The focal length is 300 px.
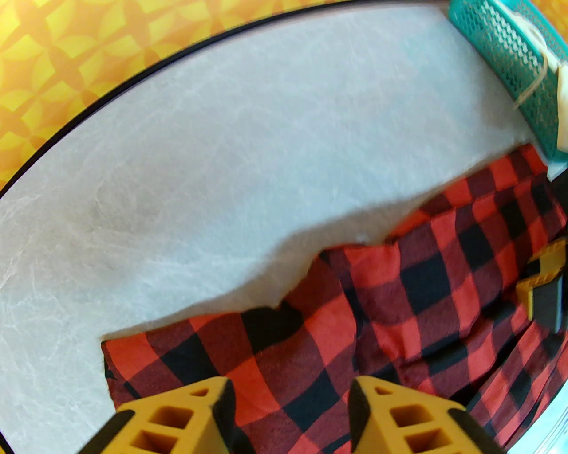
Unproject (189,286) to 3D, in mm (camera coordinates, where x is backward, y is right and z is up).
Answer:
(-214, -71, -38)

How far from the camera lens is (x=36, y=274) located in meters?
0.20

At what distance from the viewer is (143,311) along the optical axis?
20.8 cm

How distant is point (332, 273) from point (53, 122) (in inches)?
11.90

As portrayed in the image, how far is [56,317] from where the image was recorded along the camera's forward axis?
0.20 m

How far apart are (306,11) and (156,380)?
0.40 metres

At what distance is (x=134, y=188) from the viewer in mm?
218

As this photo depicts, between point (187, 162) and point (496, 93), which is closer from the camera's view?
point (187, 162)

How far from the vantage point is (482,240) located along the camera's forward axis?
232mm

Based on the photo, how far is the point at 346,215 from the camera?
0.765ft

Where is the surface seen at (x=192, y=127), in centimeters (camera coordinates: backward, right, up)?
(-22.9, -7.7, 9.2)

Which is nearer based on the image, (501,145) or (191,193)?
(191,193)

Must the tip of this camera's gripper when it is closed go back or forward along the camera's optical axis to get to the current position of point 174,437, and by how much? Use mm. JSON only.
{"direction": "back", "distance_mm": 38}

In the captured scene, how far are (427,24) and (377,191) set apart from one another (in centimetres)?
27.9

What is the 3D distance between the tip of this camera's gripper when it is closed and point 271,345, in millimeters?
110

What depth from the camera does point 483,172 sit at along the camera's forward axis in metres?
0.25

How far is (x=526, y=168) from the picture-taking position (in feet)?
0.82

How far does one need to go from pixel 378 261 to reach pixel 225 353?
13.1 cm

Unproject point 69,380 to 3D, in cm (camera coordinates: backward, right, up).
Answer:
(-18.9, -19.9, -13.4)

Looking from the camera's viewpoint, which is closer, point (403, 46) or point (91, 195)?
point (91, 195)

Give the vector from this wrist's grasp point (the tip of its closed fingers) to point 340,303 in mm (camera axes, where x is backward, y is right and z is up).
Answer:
(-112, 45, -2)

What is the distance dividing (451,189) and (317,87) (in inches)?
6.14

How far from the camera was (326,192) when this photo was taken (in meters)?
0.23

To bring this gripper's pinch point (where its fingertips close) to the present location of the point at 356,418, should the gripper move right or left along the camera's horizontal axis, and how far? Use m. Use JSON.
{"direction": "right", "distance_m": 0.028}

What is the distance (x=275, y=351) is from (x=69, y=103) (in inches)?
11.57
